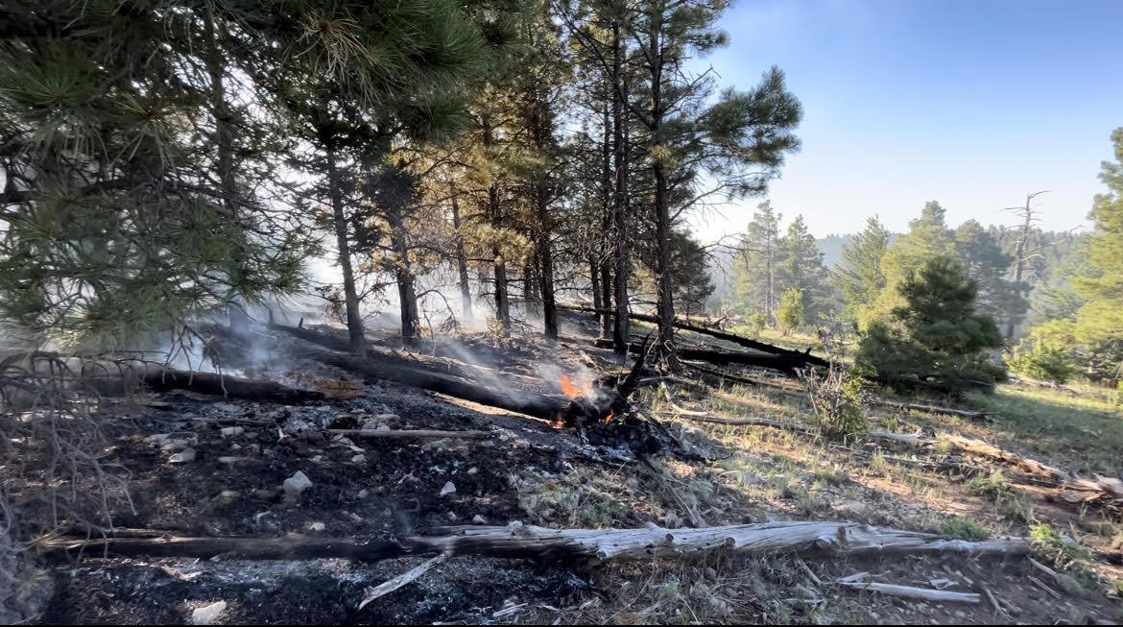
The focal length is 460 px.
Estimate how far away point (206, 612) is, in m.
2.500
